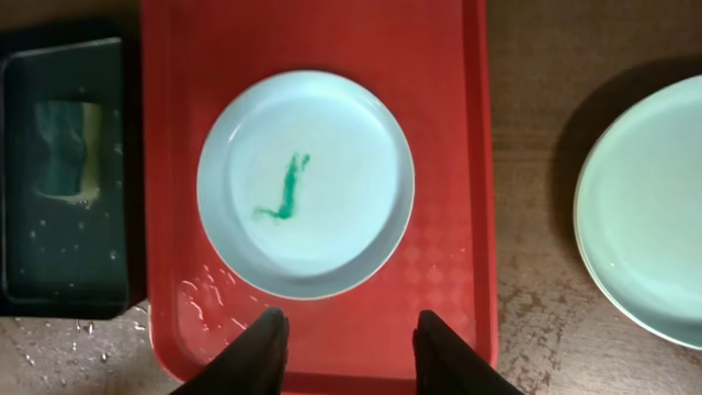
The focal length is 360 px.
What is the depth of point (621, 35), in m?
0.269
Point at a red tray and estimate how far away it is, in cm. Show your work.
Pixel: (400, 44)
Edge pixels: (146, 198), (491, 192)
Size in the image = √((491 - 146)² + (198 - 192)²) = 345 px
Real size ≈ 29.8 cm
Depth = focal length × real size / size in the image = 360 × 29.8 / 345 = 31.1 cm
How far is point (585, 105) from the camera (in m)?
0.271
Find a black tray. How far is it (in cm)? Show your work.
Pixel: (74, 272)
Edge pixels: (72, 22), (72, 316)
Size in the image = 316 - 22 = 294 px
Real size ≈ 27.7 cm
Depth = focal length × real size / size in the image = 360 × 27.7 / 294 = 33.9 cm
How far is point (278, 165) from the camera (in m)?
0.314
